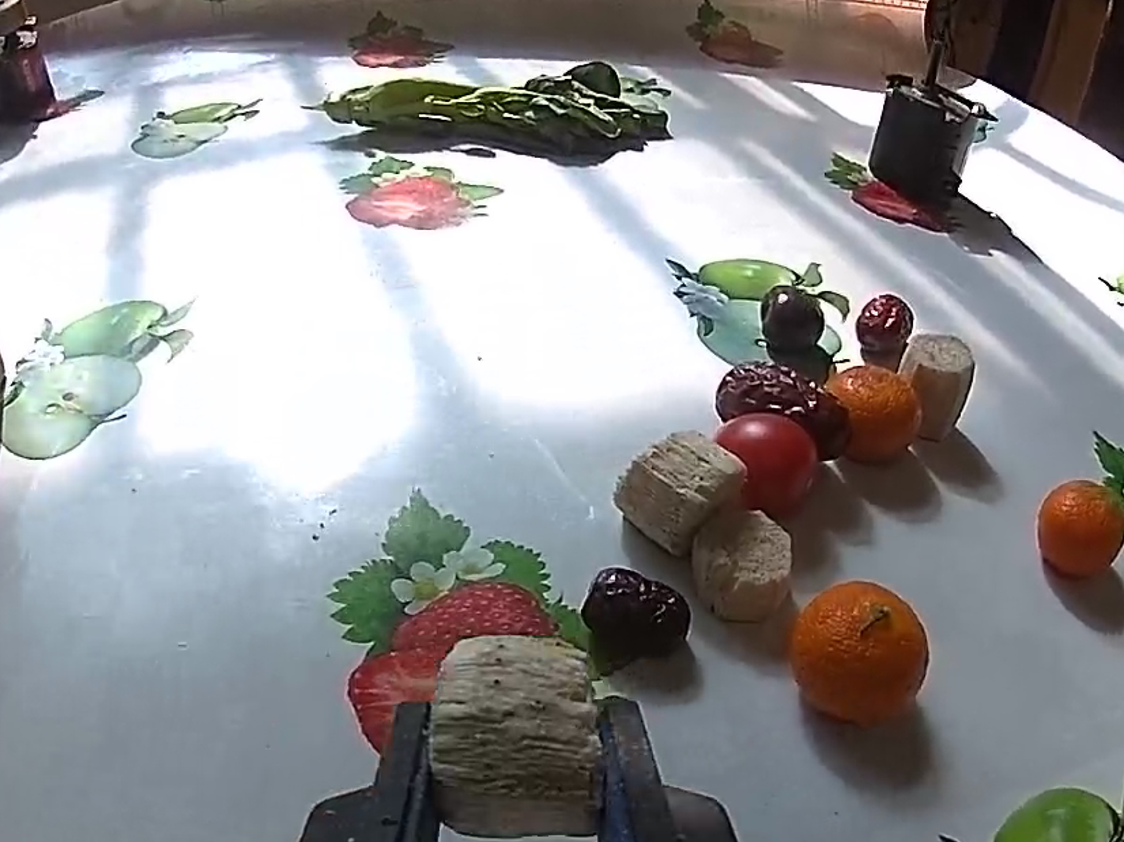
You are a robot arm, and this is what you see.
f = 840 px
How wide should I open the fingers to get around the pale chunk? Just about 0.021 metres.
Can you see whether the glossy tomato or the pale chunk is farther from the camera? Looks like the glossy tomato.
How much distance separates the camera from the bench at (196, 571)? Its depth is about 0.223 metres.
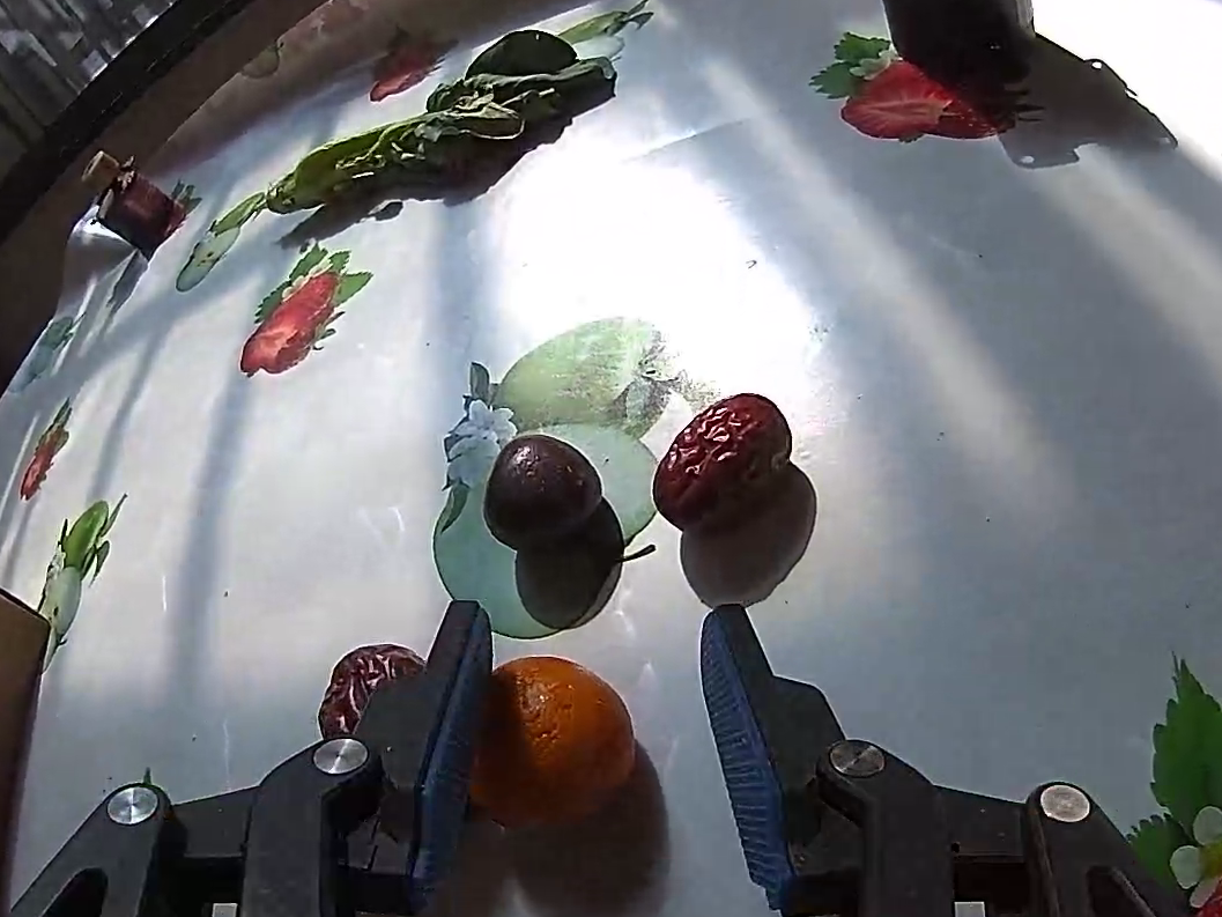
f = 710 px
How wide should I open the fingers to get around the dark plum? Just about 0.027 metres.
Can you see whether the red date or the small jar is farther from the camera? Looks like the small jar.
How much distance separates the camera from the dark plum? Its depth is about 0.151 metres.
